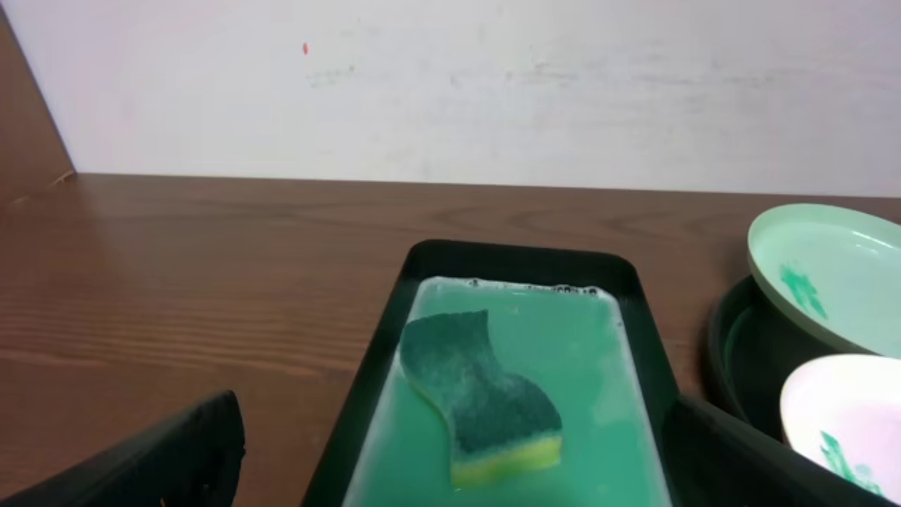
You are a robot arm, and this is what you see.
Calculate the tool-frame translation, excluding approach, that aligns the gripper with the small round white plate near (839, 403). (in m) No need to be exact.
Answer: It's 0.25m right and 0.14m down in the gripper's frame.
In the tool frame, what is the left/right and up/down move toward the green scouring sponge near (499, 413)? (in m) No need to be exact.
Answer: In the gripper's frame, pointing the fingers straight at the green scouring sponge near (499, 413) calls for a shift of 0.03m right and 0.15m down.
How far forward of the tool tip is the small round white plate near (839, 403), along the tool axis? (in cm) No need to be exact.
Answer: 15cm ahead.
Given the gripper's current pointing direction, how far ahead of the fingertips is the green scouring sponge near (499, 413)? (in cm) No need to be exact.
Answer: 14cm or so.
